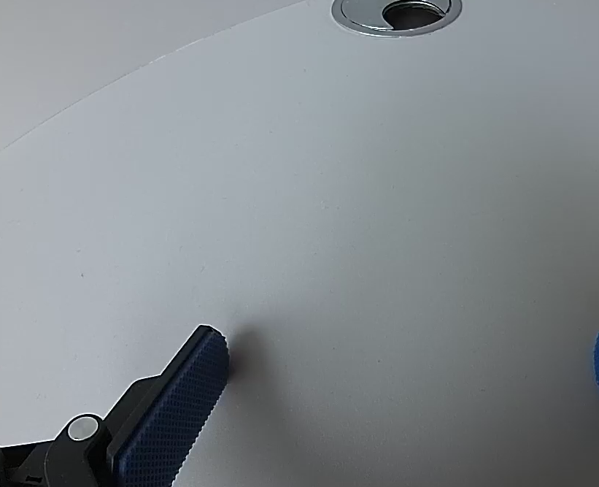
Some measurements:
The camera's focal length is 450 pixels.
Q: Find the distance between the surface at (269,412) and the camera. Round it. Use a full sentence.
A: In camera coordinates, the surface at (269,412) has a depth of 11 centimeters.
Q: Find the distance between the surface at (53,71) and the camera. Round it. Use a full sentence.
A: In camera coordinates, the surface at (53,71) has a depth of 19 centimeters.
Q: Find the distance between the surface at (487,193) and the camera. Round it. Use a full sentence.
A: In camera coordinates, the surface at (487,193) has a depth of 13 centimeters.
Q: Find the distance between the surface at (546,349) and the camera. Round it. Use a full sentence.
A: In camera coordinates, the surface at (546,349) has a depth of 10 centimeters.
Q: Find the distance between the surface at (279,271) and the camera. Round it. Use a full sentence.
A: In camera coordinates, the surface at (279,271) has a depth of 13 centimeters.
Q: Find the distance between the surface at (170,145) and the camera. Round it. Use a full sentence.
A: In camera coordinates, the surface at (170,145) has a depth of 17 centimeters.
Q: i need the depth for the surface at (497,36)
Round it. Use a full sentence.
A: The distance between the lens and the surface at (497,36) is 17 centimeters.
